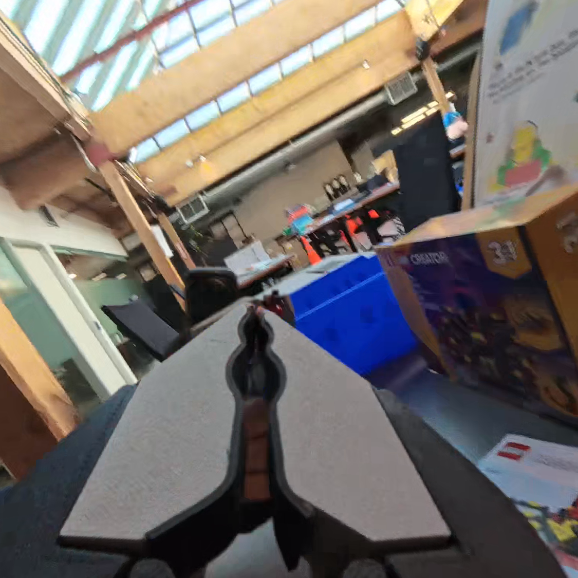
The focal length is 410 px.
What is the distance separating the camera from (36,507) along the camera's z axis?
0.06m

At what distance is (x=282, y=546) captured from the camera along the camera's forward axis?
0.26 meters

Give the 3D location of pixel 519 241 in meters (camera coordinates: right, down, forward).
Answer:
(0.118, -0.021, 0.232)

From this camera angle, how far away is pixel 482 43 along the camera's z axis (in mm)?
417

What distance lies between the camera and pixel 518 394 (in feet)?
0.99

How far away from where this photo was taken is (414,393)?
15.74 inches

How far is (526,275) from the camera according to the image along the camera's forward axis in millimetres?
239

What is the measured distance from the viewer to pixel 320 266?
201.9 cm

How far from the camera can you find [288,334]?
0.381ft

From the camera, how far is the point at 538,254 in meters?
0.23
